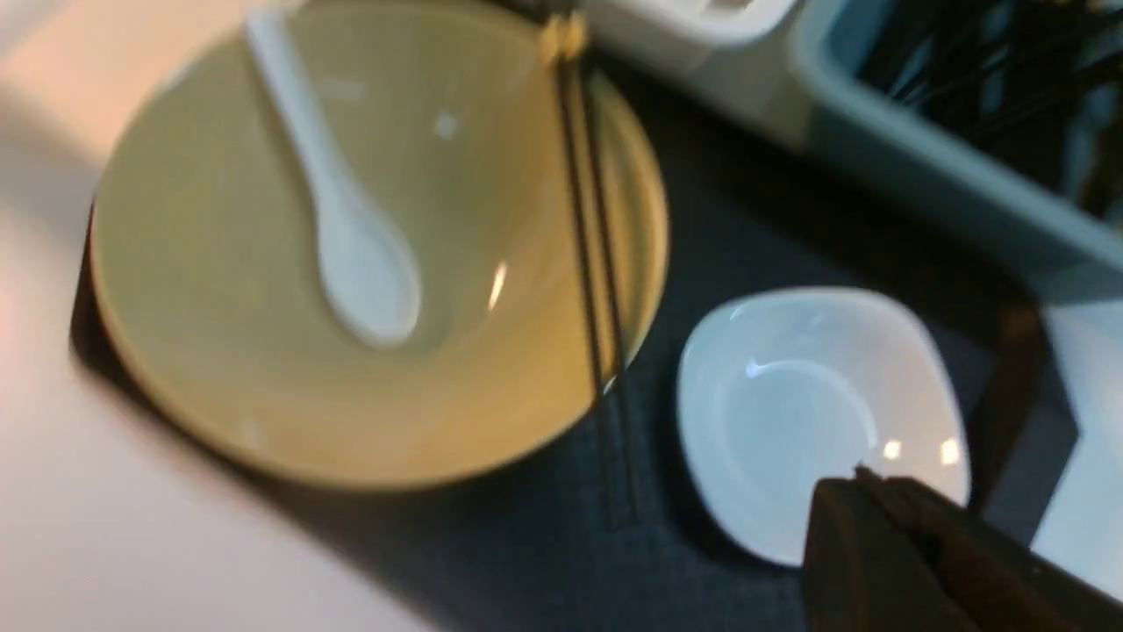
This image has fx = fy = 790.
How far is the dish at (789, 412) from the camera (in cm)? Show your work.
Actual size ~ 12.9 cm
Edge pixels: (687, 462), (943, 368)
Size in the image = sqrt((943 - 687)**2 + (462 - 368)**2) = 273 px
Distance from the camera = focal length * actual size / size in the image = 790 * 12.9 / 273 = 37.3 cm
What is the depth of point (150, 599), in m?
0.343
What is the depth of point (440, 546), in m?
0.359
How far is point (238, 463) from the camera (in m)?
0.364
